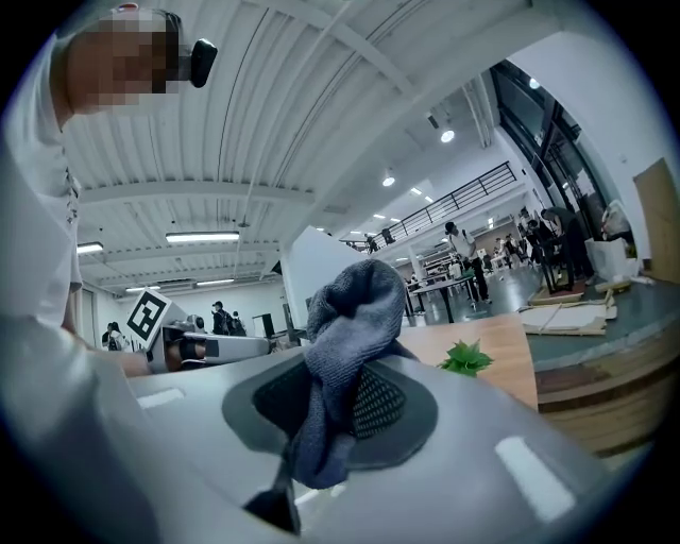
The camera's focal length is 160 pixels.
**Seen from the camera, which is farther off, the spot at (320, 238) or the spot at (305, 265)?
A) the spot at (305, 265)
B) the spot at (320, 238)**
B

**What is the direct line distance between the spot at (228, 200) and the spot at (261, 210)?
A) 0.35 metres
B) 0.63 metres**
B

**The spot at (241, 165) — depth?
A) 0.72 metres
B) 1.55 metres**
B

